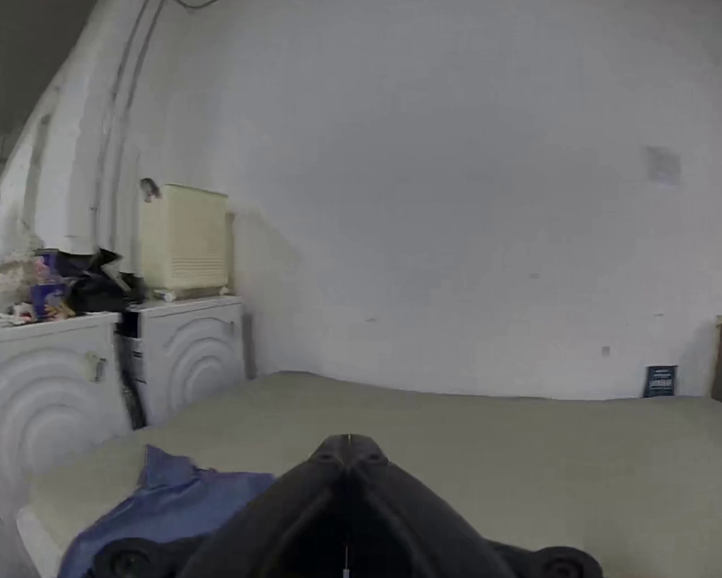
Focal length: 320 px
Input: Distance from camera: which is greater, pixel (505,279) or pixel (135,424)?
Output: Pixel (505,279).
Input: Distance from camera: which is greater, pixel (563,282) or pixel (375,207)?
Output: Pixel (375,207).
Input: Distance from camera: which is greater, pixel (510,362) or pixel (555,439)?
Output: Pixel (510,362).
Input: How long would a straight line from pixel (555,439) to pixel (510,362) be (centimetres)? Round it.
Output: Roughly 42 centimetres.
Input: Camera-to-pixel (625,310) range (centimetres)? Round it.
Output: Roughly 96 centimetres.
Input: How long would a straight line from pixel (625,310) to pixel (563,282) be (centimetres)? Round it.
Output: Roughly 30 centimetres.
